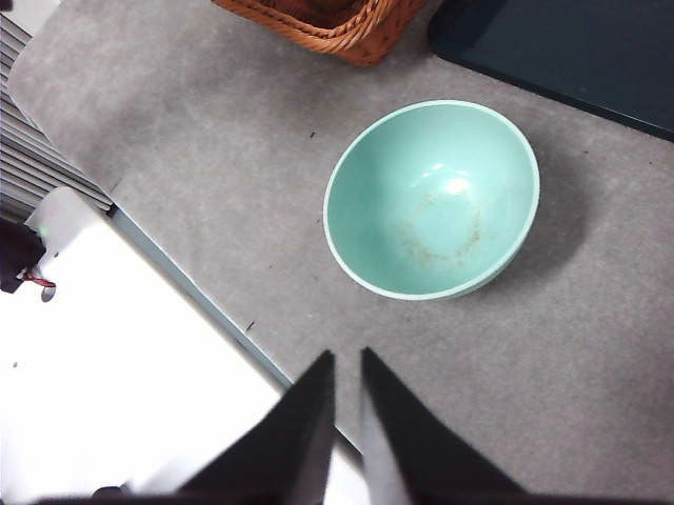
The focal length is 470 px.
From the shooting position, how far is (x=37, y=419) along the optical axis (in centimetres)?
40.0

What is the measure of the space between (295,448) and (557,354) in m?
0.223

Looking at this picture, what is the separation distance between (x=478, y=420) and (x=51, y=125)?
54.5cm

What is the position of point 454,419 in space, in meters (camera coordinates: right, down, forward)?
(0.062, 0.096, 0.271)

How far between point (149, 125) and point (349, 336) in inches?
12.09

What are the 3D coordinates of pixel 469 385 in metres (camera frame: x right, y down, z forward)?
(0.071, 0.077, 0.273)

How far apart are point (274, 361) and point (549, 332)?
0.580ft

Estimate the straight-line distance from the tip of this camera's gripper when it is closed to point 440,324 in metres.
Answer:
0.179

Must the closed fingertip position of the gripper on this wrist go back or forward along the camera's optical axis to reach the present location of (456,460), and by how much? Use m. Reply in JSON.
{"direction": "back", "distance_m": 0.050}

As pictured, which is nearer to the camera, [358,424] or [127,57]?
[358,424]

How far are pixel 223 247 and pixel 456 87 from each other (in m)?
0.214

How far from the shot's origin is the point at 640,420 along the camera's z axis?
0.236 metres

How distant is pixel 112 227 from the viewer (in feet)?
1.436

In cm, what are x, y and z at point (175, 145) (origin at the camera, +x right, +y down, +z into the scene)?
(-15.8, -9.8, 44.3)

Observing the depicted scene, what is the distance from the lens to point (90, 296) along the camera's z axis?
42.0 cm

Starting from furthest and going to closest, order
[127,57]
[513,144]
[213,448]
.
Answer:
1. [127,57]
2. [213,448]
3. [513,144]

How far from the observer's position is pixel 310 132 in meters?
0.384

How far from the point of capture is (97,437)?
367 millimetres

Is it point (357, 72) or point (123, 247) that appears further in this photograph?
point (123, 247)

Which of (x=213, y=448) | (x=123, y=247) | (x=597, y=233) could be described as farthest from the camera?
(x=123, y=247)

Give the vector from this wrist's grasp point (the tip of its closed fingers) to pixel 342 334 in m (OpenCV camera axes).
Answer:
(-0.003, 0.026, 0.193)

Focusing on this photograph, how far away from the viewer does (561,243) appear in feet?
0.913

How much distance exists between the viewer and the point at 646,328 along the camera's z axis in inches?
9.73

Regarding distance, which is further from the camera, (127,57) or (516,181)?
(127,57)

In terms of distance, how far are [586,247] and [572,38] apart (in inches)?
5.69

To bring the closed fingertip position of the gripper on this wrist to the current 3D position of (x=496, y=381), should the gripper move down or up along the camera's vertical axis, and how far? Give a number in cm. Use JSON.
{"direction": "down", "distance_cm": 4.4}

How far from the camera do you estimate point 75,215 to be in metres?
0.465
